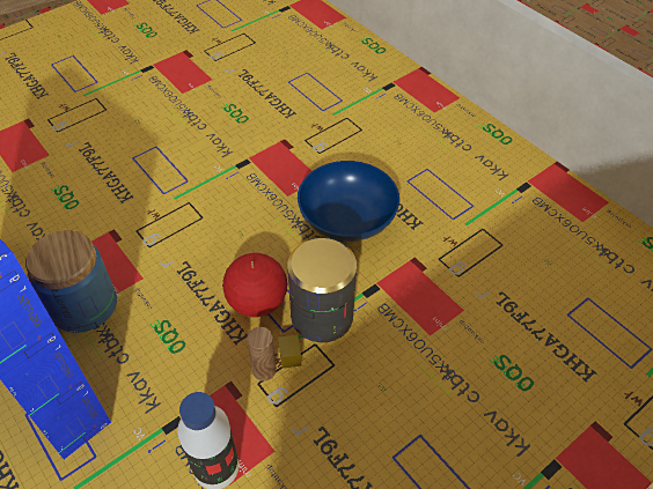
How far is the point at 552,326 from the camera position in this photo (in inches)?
31.59

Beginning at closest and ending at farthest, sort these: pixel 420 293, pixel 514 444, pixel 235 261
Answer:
pixel 514 444, pixel 235 261, pixel 420 293

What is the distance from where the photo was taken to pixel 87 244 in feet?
2.435

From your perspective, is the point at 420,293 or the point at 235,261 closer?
the point at 235,261

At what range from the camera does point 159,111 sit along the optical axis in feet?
3.399

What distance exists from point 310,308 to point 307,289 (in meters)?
0.032

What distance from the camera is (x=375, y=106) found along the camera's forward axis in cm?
104.5

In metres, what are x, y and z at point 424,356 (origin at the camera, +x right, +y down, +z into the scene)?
(0.112, 0.128, 0.776)

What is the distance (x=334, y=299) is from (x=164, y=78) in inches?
22.20

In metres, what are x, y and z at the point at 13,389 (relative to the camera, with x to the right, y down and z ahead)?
(-0.267, 0.124, 0.577)

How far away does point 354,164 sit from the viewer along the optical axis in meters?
0.916

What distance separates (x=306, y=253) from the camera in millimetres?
728

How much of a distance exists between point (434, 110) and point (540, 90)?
0.167m

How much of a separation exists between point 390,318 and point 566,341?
0.670 feet

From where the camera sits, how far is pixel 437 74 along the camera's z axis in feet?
3.569

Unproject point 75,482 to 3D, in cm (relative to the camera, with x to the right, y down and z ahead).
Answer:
(-25.3, 24.1, 68.5)

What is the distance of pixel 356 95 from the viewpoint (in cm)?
106.2

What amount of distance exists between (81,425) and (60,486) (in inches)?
2.47

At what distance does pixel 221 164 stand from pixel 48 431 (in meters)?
0.448

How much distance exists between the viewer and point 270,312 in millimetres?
786

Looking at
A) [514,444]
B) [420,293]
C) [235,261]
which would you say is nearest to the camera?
[514,444]
